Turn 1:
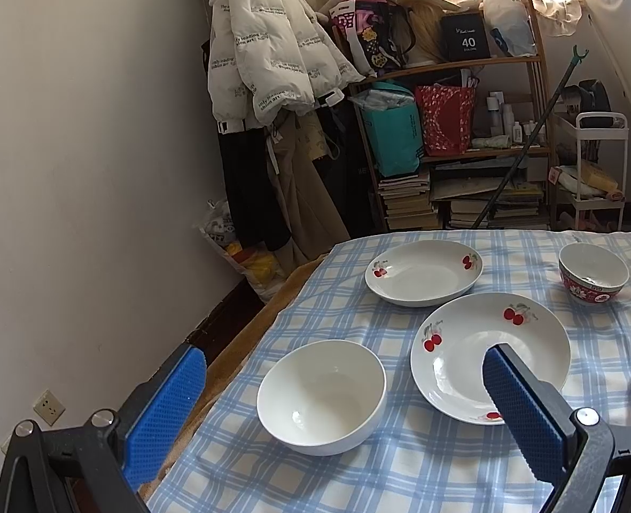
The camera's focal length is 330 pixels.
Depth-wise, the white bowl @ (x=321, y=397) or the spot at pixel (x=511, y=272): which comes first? The white bowl @ (x=321, y=397).
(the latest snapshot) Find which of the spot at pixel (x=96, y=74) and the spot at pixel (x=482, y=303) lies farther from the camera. The spot at pixel (x=96, y=74).
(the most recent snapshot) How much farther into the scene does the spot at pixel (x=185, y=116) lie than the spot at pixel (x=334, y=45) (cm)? About 21.0 centimeters.
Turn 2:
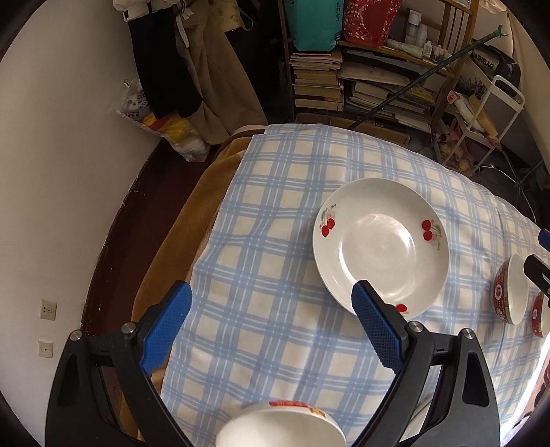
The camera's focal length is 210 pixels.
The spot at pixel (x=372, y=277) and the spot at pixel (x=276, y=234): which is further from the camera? The spot at pixel (x=276, y=234).
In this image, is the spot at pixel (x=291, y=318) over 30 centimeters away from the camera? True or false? False.
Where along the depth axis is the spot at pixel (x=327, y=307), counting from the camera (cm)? About 22.4 centimeters.
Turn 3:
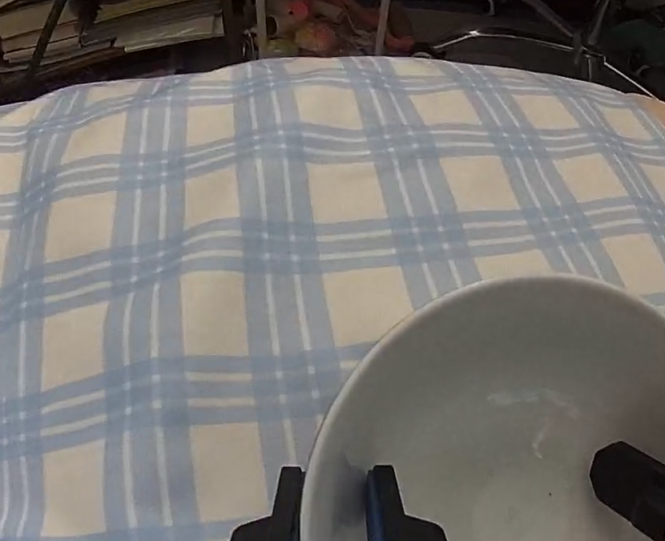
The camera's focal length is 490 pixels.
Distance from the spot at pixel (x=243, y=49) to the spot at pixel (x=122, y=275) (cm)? About 79.9 centimeters.
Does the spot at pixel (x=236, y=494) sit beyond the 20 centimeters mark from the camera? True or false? False.
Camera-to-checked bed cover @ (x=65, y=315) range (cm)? About 16.0 centimeters.
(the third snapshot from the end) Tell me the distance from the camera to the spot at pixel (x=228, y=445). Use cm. About 34.6 centimeters.
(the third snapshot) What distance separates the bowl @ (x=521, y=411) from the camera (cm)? About 12.8 centimeters.
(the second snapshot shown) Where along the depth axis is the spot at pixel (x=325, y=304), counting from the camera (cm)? About 22.6 centimeters.
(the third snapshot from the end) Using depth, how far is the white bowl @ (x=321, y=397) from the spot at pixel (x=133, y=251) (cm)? About 92.0 centimeters.
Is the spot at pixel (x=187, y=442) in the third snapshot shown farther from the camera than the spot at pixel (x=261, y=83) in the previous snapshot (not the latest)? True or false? False.
